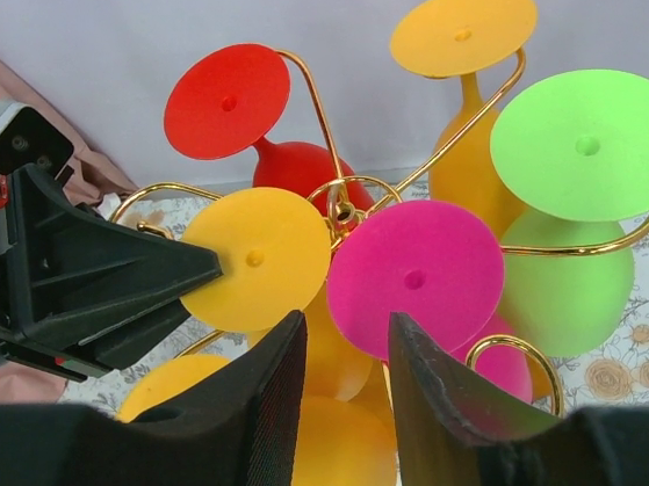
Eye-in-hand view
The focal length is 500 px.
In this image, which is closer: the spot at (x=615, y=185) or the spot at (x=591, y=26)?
spot at (x=615, y=185)
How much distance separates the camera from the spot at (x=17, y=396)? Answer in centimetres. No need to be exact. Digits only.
66
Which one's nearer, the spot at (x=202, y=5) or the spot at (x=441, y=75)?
spot at (x=441, y=75)
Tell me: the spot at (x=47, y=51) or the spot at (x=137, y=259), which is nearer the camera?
spot at (x=137, y=259)
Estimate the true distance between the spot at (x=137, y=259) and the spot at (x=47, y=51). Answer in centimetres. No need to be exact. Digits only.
44
